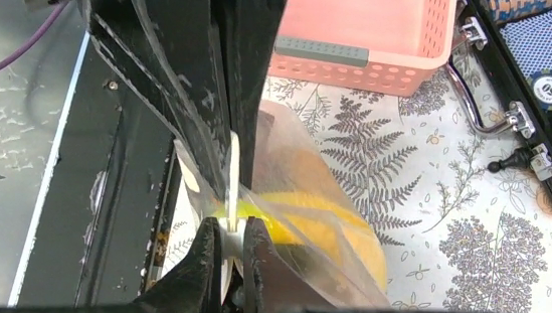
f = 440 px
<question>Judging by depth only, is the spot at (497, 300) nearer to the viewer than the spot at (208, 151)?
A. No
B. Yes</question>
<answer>A. No</answer>
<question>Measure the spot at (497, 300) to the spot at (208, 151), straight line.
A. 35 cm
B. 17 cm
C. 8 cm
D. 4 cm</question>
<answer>A. 35 cm</answer>
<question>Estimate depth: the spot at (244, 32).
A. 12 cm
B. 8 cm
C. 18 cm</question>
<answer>A. 12 cm</answer>
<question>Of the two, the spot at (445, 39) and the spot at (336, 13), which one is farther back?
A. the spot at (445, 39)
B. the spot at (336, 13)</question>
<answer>B. the spot at (336, 13)</answer>
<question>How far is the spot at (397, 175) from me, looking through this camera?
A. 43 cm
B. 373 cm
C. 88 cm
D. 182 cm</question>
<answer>A. 43 cm</answer>
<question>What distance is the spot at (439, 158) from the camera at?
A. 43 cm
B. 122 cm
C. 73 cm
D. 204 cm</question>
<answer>A. 43 cm</answer>
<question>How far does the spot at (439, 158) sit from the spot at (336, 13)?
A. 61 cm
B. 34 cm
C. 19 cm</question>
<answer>C. 19 cm</answer>
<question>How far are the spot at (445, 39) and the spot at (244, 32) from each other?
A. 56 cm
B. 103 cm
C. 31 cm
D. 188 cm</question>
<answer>C. 31 cm</answer>
